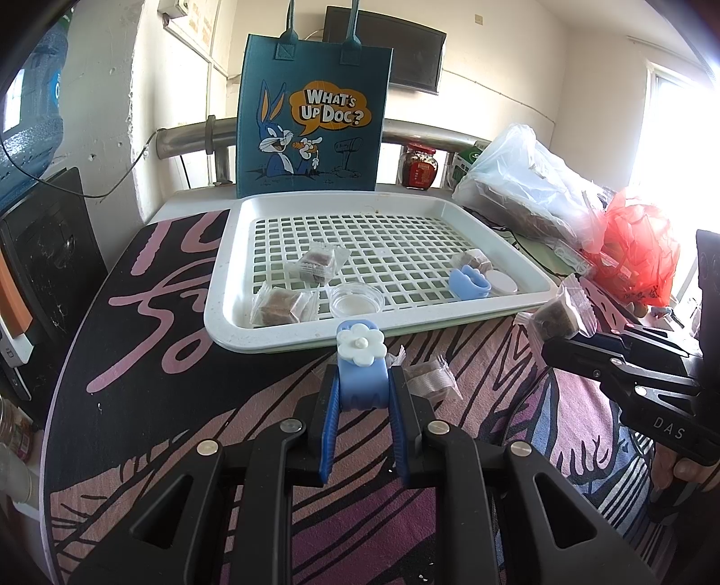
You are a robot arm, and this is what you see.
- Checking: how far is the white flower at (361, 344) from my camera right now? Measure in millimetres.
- Roughly 117 mm from the viewpoint.
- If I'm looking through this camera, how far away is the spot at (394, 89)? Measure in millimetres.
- The depth is 1287 mm.
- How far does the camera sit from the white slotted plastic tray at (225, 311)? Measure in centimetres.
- Its depth is about 15.7 cm.
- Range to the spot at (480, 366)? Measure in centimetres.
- Maybe 19.3 cm.
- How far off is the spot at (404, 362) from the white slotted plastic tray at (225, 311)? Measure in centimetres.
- The distance is about 12.4 cm.
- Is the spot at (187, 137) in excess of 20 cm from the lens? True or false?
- True.
